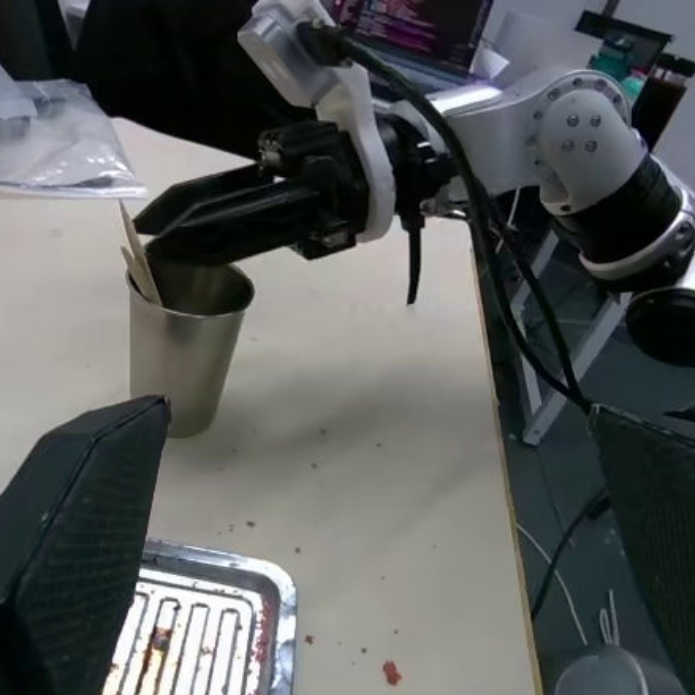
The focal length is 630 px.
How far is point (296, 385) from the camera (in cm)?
37.8
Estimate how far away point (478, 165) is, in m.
0.32
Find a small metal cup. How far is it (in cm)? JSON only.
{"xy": [186, 336], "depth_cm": 26.9}
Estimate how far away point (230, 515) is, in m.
0.29
